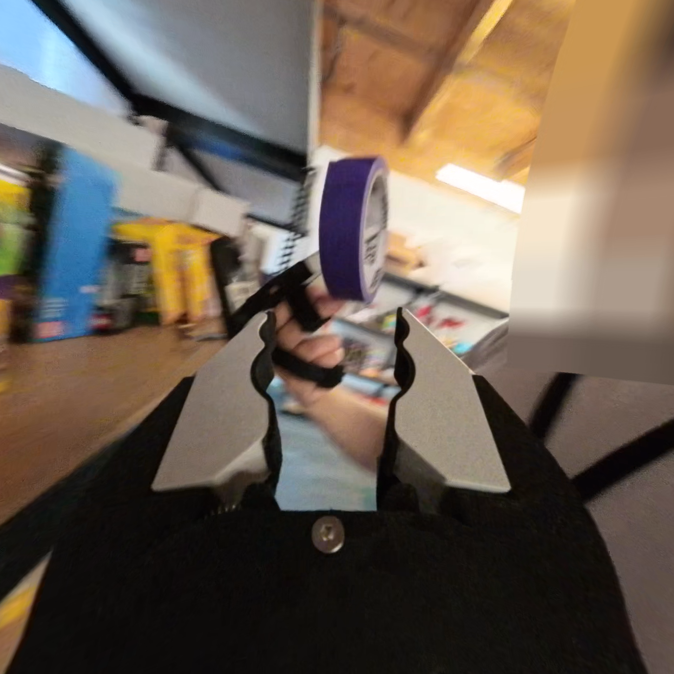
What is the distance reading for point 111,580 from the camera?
0.05 metres

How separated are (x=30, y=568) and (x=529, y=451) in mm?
264

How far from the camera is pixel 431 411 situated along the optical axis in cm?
7.8

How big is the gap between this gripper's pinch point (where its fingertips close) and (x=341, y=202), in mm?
62

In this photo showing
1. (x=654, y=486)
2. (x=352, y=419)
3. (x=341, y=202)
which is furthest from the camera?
(x=352, y=419)

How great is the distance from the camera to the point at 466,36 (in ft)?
6.50

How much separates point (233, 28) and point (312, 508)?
2.13 meters

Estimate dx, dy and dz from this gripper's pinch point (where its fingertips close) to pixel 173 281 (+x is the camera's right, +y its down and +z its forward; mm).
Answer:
(-307, -89, 378)

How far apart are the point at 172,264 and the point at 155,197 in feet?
0.69

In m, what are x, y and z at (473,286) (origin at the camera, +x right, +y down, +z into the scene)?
(1.746, -0.648, 3.611)

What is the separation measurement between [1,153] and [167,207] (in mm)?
339

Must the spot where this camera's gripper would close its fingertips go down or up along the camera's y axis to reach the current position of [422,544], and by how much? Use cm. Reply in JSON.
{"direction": "down", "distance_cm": 5.0}

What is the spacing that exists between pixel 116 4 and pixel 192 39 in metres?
0.15

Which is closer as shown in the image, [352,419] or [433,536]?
[433,536]

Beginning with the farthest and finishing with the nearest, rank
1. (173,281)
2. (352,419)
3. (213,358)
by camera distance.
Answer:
(173,281) > (352,419) > (213,358)

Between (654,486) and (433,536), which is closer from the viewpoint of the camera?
(433,536)

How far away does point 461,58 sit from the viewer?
204.9cm

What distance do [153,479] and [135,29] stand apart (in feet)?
3.37

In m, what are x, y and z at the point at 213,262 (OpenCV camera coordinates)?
(-0.131, -0.079, 0.299)

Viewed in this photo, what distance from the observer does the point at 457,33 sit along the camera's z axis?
2.13 meters

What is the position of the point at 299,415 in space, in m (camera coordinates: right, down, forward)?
(-0.405, 0.850, 3.065)

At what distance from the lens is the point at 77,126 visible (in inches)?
21.20

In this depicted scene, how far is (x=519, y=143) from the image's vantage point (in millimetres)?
3075

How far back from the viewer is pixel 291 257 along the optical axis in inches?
43.21

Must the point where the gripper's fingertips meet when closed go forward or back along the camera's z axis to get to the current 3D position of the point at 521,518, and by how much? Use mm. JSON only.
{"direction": "back", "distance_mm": 97}

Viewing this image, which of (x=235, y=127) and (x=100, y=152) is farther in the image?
(x=235, y=127)

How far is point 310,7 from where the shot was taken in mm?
465
